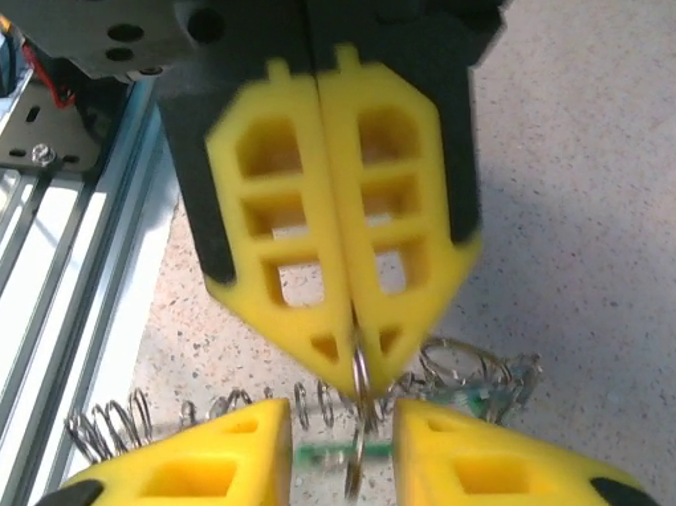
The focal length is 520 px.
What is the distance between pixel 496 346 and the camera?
32.1cm

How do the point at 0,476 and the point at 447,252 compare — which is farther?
the point at 0,476

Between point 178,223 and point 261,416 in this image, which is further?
point 178,223

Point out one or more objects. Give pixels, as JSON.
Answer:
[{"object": "coiled keyring", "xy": [114, 424]}]

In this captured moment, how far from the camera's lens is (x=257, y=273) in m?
0.093

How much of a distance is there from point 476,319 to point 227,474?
276 mm

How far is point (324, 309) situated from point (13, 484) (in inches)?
9.82

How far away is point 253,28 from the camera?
0.087 meters

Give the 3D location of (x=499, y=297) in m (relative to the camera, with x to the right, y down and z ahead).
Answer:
(0.104, 0.029, 0.338)

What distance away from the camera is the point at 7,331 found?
290mm

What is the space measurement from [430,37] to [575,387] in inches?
11.26

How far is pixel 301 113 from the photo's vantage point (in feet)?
0.285

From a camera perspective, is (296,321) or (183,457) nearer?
(183,457)

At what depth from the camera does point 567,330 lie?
33.2 centimetres

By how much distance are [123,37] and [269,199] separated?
4.4cm

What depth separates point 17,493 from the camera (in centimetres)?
25.7

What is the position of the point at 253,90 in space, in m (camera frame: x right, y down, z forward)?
(-0.014, -0.027, 0.086)

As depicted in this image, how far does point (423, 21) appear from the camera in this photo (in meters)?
0.085
